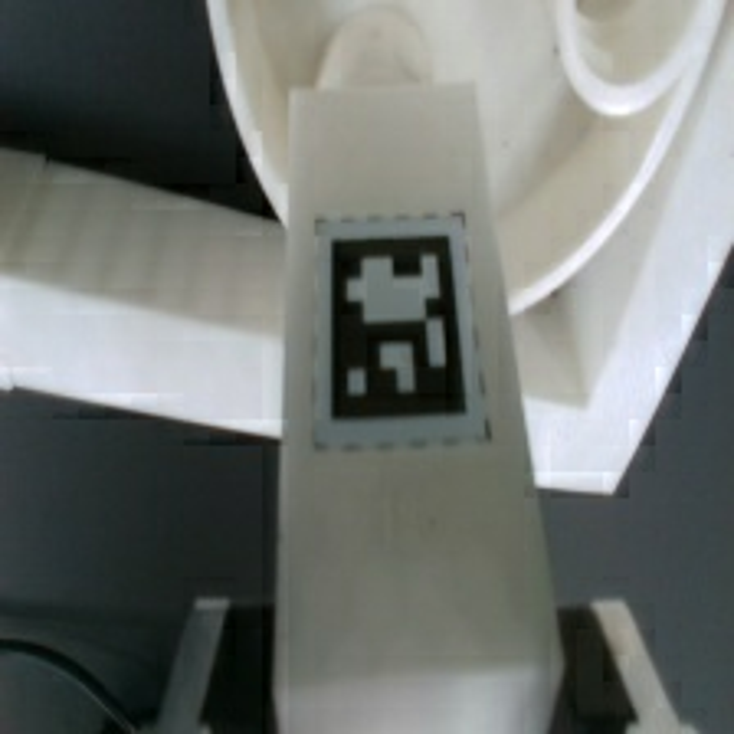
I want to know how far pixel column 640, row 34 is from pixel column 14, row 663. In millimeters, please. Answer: Roughly 276 mm in a straight line.
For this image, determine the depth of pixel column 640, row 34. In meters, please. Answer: That's 0.11 m.
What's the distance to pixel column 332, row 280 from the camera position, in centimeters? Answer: Estimated at 8 cm.
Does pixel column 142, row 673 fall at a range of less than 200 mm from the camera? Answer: No.
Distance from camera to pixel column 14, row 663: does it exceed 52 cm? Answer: No.
